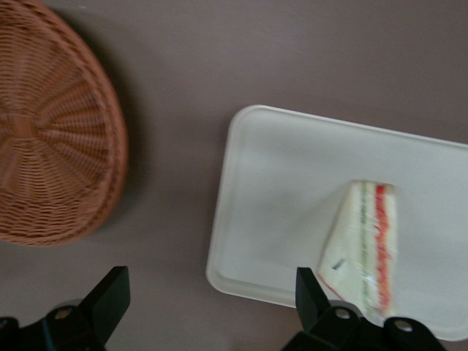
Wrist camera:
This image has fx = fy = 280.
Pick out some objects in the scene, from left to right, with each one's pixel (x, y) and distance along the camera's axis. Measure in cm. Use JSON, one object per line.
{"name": "brown wicker basket", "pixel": [63, 141], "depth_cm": 34.8}
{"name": "white plastic tray", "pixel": [287, 175], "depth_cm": 34.4}
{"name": "wrapped sandwich", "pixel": [357, 262], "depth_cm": 35.9}

